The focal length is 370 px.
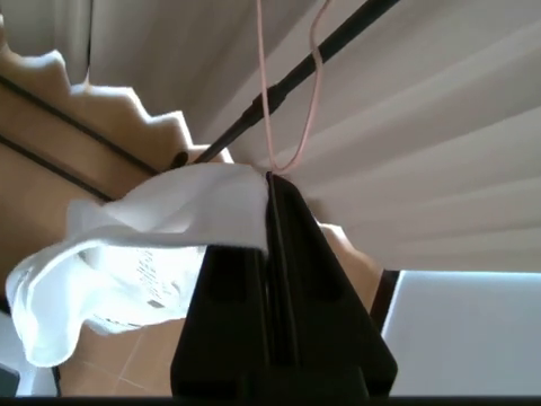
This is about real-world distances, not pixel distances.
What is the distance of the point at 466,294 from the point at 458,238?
0.279 metres

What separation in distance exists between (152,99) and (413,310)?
1219mm

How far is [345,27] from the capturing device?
14.32 inches

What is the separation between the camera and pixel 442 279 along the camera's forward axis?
140.8cm

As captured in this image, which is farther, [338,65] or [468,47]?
[338,65]

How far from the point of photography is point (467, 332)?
1.228m

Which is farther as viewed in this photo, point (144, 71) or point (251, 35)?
point (144, 71)

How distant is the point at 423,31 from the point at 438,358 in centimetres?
106.6

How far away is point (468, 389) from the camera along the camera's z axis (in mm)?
1140

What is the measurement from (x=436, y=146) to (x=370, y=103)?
0.171 meters

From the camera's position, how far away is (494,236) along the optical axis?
105.0 cm

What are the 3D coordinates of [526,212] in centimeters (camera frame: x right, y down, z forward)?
(58.9, 2.2, 90.2)

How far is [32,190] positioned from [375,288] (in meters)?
1.381

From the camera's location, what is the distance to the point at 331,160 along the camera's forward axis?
1.044m

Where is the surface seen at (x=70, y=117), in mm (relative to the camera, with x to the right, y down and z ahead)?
(-660, -282, 1139)

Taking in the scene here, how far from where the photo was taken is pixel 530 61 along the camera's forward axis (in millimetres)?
588

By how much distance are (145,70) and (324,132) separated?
0.561 meters

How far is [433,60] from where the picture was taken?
649 mm

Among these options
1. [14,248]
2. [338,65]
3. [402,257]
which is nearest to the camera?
[338,65]

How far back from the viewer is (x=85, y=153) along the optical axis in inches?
45.19

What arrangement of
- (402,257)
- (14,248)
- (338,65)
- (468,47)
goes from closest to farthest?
(468,47)
(338,65)
(14,248)
(402,257)

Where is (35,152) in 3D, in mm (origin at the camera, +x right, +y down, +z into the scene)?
(-740, -159, 1073)

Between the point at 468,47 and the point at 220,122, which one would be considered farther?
the point at 220,122
